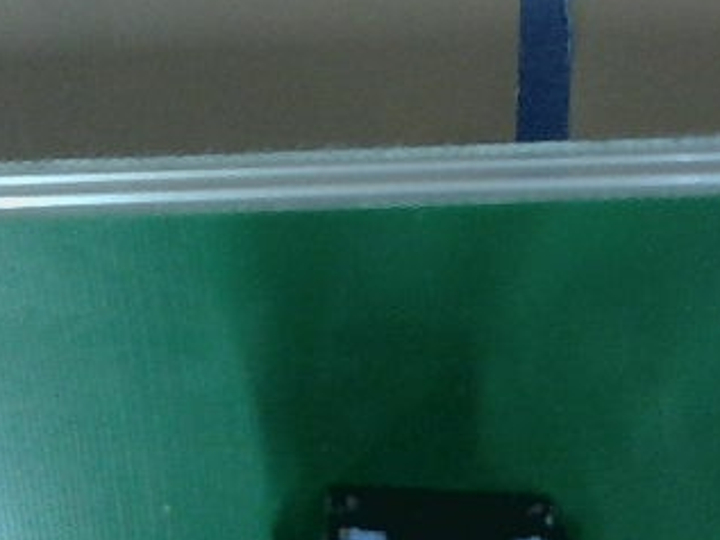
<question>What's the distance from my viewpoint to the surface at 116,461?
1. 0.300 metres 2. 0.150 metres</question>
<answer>2</answer>
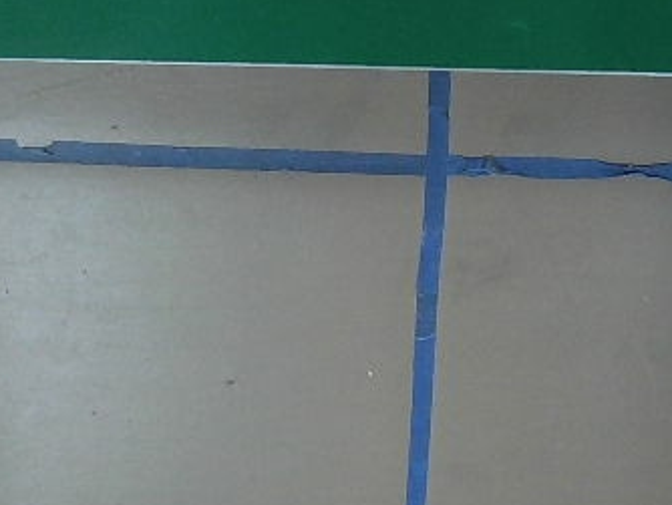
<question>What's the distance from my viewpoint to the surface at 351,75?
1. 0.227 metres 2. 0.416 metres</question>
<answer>2</answer>
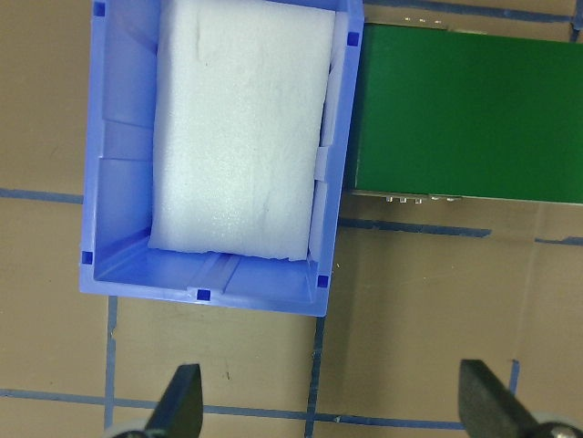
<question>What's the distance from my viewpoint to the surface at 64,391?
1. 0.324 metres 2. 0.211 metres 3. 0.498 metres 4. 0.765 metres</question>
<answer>3</answer>
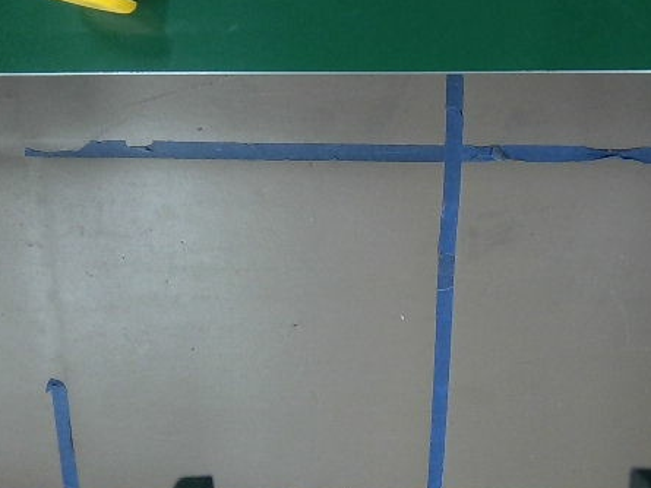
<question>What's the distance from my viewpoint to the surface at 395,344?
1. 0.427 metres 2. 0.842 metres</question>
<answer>1</answer>
